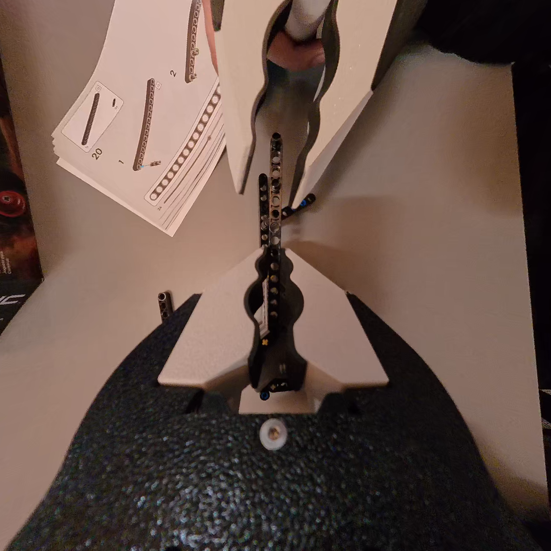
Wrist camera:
Tell me how far into the scene the long black holed beam assembly near x=275, y=184 sits, measured from the camera.
A. 9.8 inches B. 5.8 inches C. 3.4 inches
B
Is the separation between the short black beam near x=165, y=307 and the camera under 6 inches?
A. No B. Yes
A
Give the depth of the open instruction booklet near x=143, y=119 relative to the camera.
A. 17.6 inches B. 8.1 inches
B
Let me know the depth of the point at x=491, y=110.
A. 12.8 inches B. 4.7 inches C. 7.8 inches D. 21.0 inches
C
what is distance of the point at x=335, y=8 to the camera
A. 2.6 inches B. 3.8 inches C. 5.4 inches
B
